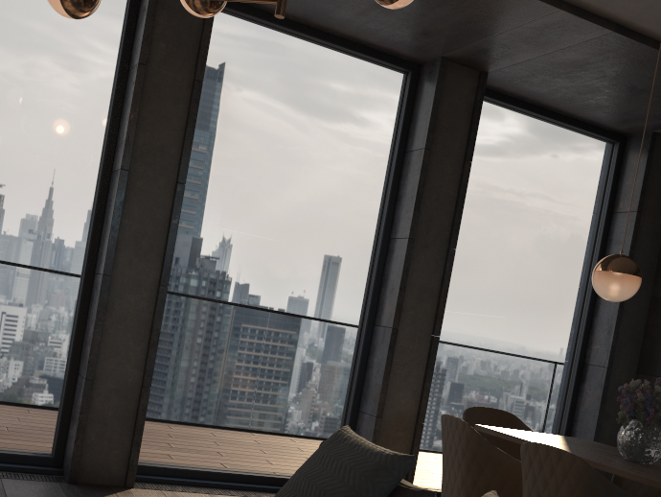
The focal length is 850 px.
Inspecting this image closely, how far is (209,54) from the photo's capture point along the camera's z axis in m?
5.38

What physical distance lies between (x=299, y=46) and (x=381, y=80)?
62 cm

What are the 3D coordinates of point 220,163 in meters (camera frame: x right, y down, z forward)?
(-0.69, -0.52, 5.40)

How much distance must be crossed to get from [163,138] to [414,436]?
100 inches

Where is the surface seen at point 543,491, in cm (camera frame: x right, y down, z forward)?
(84, 95, 323)

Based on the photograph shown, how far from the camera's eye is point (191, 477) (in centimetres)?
525

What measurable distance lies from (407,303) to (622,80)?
1958mm

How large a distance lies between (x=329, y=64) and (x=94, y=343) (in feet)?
7.83

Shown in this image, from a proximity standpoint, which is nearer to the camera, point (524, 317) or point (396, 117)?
point (396, 117)

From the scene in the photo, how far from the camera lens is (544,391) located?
256 inches

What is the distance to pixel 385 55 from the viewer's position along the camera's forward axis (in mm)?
5864

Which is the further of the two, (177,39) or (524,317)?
(524,317)

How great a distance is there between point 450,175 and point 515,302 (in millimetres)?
1209

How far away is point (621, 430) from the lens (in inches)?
154

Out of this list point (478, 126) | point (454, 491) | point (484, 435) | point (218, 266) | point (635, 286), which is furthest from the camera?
point (478, 126)

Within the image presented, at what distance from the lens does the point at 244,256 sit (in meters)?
5.46

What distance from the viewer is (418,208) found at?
18.6 ft

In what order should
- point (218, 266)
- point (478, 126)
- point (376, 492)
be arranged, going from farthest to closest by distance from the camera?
point (478, 126)
point (218, 266)
point (376, 492)

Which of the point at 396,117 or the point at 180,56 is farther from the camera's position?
the point at 396,117

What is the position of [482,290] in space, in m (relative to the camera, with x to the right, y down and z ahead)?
(1.12, 0.31, 6.25)

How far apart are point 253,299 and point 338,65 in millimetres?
1639

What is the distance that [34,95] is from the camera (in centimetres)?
494

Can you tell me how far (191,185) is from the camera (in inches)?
209
